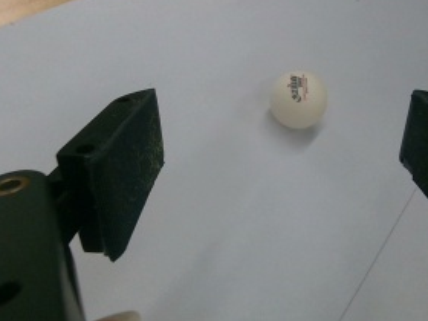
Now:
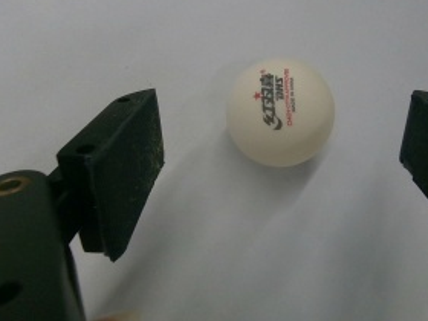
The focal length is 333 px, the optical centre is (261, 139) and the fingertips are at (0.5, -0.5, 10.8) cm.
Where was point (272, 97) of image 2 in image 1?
[296, 86]
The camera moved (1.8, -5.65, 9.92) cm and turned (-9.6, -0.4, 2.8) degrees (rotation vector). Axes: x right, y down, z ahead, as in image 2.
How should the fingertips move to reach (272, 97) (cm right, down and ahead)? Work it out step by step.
Same point in image 1: (296, 86)
Lens distortion: small
Corrected for the turn = (296, 86) rotated by (9.6, 0.4, -2.8) degrees = (296, 25)
Parallax in y = 25 - 97 = -72 px
Pixels from centre = 25 - 139 = -114 px
Depth = (focal length * move down - pixels from centre * move ahead) / parallax = (333 * (-5.65) - (-114) * 9.92) / (-72) = (-1881.45 - (-1130.88)) / (-72) = -750.57 / (-72) = 10.4 cm
Right of the camera = (x - centre x) * depth / focal length = (272 - 261) * 10.4 / 333 = 0.3 cm
Down from the camera = (y - centre y) * depth / focal length = (97 - 139) * 10.4 / 333 = -1.3 cm
Offset = (right, down, depth) - fingertips = (0.3, -1.3, 10.4) - (0.5, -0.5, 10.8) = (-0.2, -0.8, -0.4) cm
Is that point where the fingertips would close? yes
